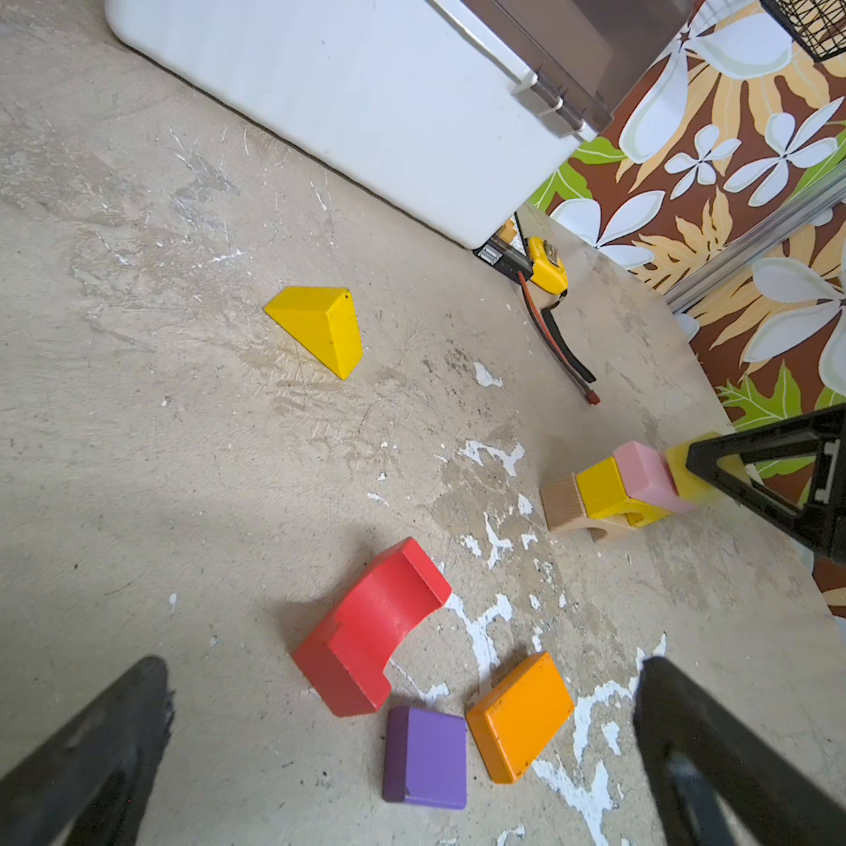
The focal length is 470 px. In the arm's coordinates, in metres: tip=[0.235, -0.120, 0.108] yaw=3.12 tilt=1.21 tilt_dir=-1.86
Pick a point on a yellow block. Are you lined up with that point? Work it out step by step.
Yellow block: at (314, 312)
Where the gripper would land, going straight down: (223, 743)
Error right in the image ≈ 0.000 m
Error up in the image ≈ 0.178 m
Image right, in the arm's axes = (cos(yaw), sin(yaw)) = (cos(3.12), sin(3.12)) = (-1.000, 0.022)
Image up, in the arm's axes = (-sin(yaw), cos(yaw)) = (-0.022, -1.000)
Move = error right · image right + error up · image up = 0.000 · (-1.000, 0.022) + 0.178 · (-0.022, -1.000) = (-0.004, -0.178) m
Goal = tip + move = (0.235, -0.120) + (-0.004, -0.178) = (0.231, -0.298) m
Distance to move = √((-0.004)² + (-0.178)²) = 0.178 m
Lined up (within 0.02 m)? 0.178 ≥ 0.02, so no
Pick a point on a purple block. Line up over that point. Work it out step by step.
Purple block: at (427, 738)
Where the gripper would land, going straight down: (223, 743)
Error right in the image ≈ 0.076 m
Error up in the image ≈ 0.004 m
Image right, in the arm's axes = (cos(yaw), sin(yaw)) = (cos(3.12), sin(3.12)) = (-1.000, 0.022)
Image up, in the arm's axes = (-sin(yaw), cos(yaw)) = (-0.022, -1.000)
Move = error right · image right + error up · image up = 0.076 · (-1.000, 0.022) + 0.004 · (-0.022, -1.000) = (-0.076, -0.002) m
Goal = tip + move = (0.235, -0.120) + (-0.076, -0.002) = (0.159, -0.122) m
Distance to move = √((-0.076)² + (-0.002)²) = 0.076 m
Lined up to begin with (within 0.02 m)? 0.076 ≥ 0.02, so no
